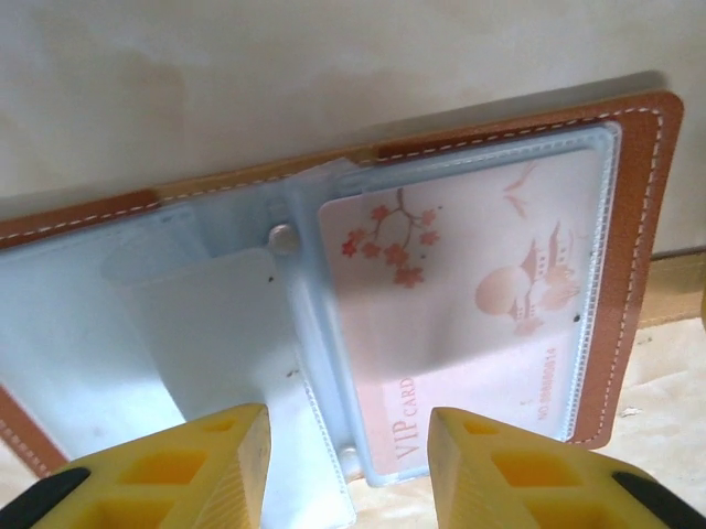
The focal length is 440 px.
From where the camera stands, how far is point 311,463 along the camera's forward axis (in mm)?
121

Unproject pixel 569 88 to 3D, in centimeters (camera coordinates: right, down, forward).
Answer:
(4.2, -3.4, 8.1)

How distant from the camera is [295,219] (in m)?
0.085

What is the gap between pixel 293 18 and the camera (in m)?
0.071

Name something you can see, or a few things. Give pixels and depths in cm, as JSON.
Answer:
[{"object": "table", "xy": [331, 77], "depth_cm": 7.7}]

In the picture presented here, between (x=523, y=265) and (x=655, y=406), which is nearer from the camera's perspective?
(x=523, y=265)

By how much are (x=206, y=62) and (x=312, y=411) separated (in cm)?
8.2

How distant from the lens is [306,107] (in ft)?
0.260

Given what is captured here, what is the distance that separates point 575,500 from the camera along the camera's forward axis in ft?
0.189

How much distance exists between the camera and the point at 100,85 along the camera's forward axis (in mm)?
74

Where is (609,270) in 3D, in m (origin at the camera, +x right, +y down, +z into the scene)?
(0.060, 0.001, 0.098)

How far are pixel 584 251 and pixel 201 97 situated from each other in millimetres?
84

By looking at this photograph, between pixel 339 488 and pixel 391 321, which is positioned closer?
pixel 391 321

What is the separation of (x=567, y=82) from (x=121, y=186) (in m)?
0.087

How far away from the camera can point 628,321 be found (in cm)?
10.9

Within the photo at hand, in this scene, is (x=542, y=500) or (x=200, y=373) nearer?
(x=542, y=500)

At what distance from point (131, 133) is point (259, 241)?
30 millimetres

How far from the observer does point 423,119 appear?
0.082 m
